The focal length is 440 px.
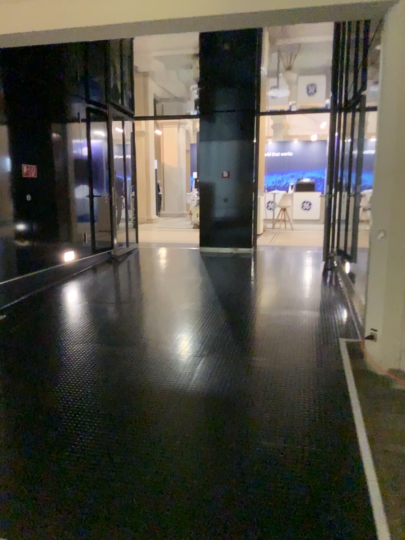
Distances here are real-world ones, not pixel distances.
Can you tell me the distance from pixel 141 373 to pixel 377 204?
2452mm

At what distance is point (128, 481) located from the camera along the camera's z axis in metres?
2.34

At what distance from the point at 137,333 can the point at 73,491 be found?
219cm

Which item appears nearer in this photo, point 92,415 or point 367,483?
point 367,483

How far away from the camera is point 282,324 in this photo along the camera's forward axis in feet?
15.0

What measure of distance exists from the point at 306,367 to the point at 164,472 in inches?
65.6

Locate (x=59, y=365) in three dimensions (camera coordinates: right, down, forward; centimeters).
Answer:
(-119, 84, 370)

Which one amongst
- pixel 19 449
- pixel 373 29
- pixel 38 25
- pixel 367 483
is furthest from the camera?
pixel 38 25

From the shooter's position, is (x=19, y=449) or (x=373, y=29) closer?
(x=19, y=449)

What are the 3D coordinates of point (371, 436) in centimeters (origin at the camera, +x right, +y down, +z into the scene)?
(109, 111, 286)

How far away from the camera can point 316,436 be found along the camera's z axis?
106 inches

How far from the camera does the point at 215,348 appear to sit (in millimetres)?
4023

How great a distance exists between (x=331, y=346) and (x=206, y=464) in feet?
6.50

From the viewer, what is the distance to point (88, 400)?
310cm

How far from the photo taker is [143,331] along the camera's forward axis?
4441 millimetres

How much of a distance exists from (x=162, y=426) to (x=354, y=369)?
1881 millimetres

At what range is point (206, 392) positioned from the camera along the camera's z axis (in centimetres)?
323

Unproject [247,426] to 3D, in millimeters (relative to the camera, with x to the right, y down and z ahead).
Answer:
(283, 1016, 2785)

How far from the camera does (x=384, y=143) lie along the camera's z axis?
12.2 ft

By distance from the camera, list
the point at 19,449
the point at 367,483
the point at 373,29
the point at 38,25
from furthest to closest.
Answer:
1. the point at 38,25
2. the point at 373,29
3. the point at 19,449
4. the point at 367,483

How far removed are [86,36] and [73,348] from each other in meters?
2.87

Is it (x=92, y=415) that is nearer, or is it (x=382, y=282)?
(x=92, y=415)

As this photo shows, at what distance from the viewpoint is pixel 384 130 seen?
3.69m
